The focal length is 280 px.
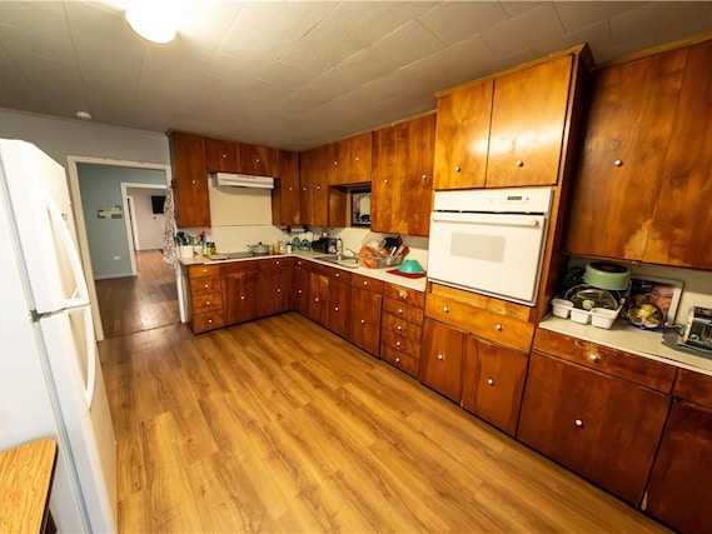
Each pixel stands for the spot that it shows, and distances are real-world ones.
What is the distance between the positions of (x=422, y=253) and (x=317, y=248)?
1.77m

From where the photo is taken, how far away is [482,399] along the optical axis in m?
2.01

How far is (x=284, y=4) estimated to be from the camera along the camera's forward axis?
1.21 meters

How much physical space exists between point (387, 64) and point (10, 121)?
136 inches

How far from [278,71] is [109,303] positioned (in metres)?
4.55

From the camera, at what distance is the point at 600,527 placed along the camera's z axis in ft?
4.67

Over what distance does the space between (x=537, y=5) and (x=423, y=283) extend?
1.81 m

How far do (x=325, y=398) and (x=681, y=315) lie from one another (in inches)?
90.8

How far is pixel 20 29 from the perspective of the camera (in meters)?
1.32

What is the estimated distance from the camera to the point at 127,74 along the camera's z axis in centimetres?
177

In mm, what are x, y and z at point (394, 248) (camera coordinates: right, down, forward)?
(427, -212, 3174)

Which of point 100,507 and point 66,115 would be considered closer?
point 100,507

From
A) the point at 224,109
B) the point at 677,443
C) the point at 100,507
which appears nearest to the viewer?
the point at 100,507

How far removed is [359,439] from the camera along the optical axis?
6.06 ft

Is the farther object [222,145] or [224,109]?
[222,145]

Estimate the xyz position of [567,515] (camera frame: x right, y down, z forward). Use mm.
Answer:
(1065, 1264, 1466)

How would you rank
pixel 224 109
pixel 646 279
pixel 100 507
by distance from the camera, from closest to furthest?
pixel 100 507 < pixel 646 279 < pixel 224 109

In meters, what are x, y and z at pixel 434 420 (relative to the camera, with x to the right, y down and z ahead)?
(0.56, 1.12, 2.04)

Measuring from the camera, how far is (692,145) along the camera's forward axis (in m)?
1.39

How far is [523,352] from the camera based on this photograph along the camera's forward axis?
5.84 feet

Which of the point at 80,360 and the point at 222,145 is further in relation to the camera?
the point at 222,145

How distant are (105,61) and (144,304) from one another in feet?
12.0

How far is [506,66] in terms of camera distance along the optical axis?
1758 mm
